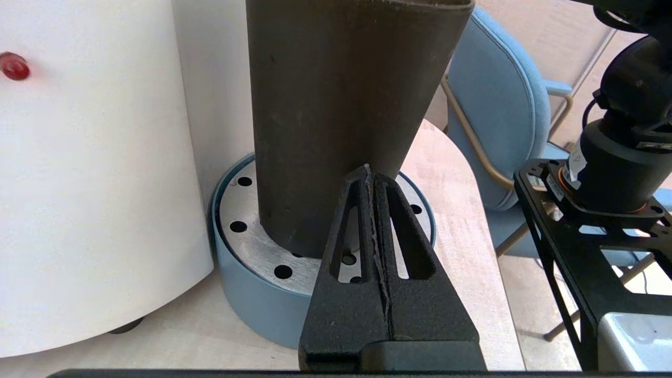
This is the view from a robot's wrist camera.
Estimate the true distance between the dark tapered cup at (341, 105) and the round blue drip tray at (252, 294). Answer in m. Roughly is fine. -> 0.11 m
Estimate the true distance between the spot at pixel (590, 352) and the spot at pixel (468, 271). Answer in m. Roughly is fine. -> 0.15 m
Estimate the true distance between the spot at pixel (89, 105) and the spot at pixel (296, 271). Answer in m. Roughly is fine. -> 0.11 m
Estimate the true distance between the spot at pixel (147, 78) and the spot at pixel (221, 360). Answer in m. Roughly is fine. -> 0.14 m
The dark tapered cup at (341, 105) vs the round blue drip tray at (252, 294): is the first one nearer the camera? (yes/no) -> yes
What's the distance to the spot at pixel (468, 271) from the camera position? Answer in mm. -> 243 mm
